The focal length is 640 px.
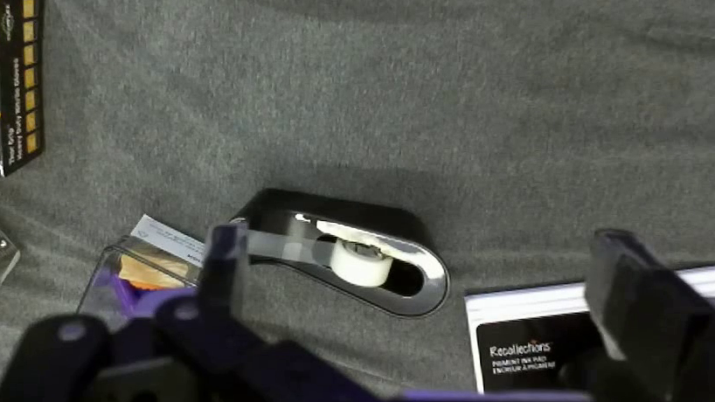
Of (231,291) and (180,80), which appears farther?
(180,80)

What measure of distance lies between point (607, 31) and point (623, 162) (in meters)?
0.099

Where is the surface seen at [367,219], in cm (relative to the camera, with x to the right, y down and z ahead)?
(0.7, 1.4, 46.9)

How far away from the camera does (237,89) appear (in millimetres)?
471

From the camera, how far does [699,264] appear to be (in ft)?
1.710

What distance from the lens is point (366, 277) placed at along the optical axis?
0.454 m

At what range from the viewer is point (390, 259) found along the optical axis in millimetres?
462

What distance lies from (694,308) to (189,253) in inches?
16.27

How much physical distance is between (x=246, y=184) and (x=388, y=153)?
4.51 inches

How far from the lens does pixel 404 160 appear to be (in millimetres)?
488

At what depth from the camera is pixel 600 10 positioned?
0.440 metres

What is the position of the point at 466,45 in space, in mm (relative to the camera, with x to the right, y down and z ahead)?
(75, -109, 451)

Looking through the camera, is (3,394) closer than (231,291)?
Yes

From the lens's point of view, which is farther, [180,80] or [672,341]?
[180,80]

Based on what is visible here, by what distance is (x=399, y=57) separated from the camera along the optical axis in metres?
0.458

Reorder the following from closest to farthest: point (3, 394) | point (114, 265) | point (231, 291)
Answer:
point (3, 394), point (231, 291), point (114, 265)

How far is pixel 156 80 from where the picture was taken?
46.9cm

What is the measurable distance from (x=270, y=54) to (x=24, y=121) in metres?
0.190

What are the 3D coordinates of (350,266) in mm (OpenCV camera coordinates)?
(-5, 46, 454)

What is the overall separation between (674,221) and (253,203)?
1.039ft

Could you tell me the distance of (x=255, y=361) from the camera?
0.093 meters

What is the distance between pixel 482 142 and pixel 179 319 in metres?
0.396

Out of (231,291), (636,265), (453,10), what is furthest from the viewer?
(453,10)
